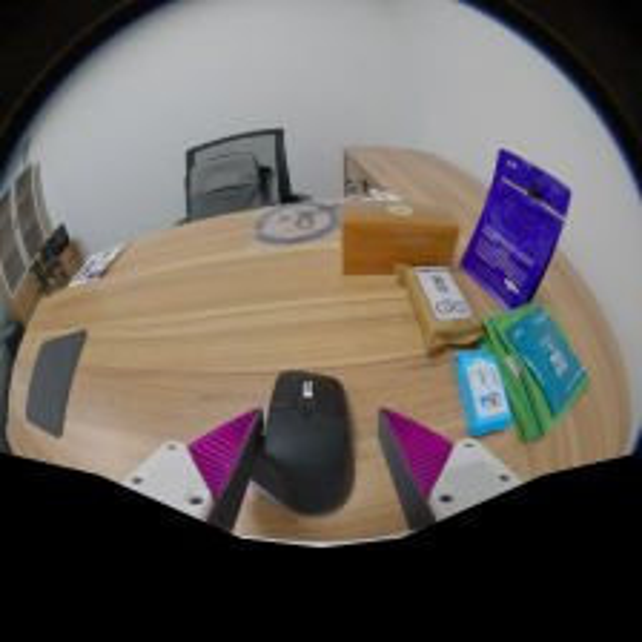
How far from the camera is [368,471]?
0.170m

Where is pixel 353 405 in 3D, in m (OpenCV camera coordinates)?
(0.029, 0.075, 0.210)

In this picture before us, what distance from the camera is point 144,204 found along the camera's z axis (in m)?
1.336

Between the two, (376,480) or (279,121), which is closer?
(376,480)

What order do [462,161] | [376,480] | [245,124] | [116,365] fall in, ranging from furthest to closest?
[245,124] → [462,161] → [116,365] → [376,480]

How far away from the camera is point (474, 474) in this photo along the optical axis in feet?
0.234

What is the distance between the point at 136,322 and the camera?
29.0cm

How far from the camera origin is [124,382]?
0.225m

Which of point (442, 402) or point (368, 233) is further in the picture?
point (368, 233)

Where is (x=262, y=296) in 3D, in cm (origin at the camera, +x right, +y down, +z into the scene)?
(-7.4, -2.9, 30.7)

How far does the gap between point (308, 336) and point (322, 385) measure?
0.256 feet

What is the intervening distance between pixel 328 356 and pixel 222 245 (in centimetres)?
29.2

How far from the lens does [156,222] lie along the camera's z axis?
4.793ft

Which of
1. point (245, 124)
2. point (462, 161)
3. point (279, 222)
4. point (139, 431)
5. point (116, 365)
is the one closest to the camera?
point (139, 431)

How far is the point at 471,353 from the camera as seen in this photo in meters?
0.219

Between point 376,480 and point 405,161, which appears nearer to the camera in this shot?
point 376,480

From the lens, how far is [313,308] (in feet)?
0.950

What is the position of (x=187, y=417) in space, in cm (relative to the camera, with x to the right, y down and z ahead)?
(-12.8, 9.3, 20.3)

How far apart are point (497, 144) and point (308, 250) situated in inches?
32.75

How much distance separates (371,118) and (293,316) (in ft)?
4.872

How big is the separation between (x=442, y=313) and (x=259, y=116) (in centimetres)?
152.2

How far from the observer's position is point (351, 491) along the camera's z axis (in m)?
0.158

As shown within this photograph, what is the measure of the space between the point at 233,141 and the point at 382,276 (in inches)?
36.17
